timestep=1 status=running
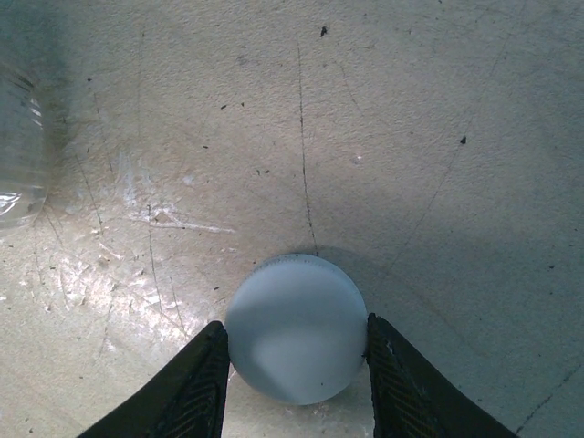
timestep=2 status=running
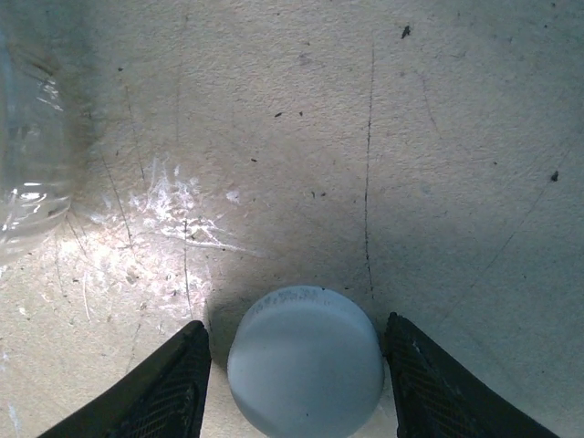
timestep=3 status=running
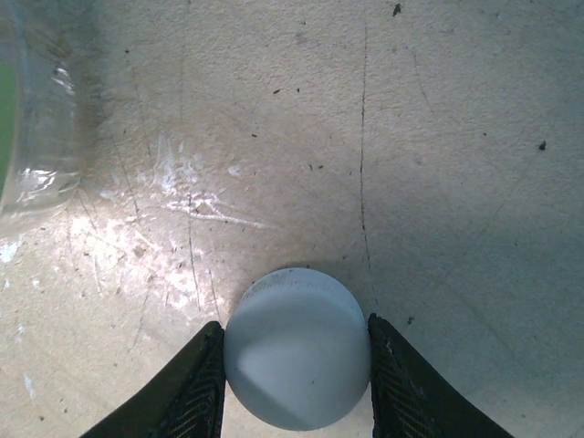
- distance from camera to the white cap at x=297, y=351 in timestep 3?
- 88 mm.
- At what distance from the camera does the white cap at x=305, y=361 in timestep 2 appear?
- 87 mm.
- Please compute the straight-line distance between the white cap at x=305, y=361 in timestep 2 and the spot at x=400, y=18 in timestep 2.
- 86 mm.
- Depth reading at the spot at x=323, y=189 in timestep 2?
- 91 mm.
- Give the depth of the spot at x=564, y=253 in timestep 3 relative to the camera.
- 94 mm.
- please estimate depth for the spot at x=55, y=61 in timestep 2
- 91 mm.
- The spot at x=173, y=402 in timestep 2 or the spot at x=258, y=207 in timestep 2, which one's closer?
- The spot at x=173, y=402 in timestep 2.
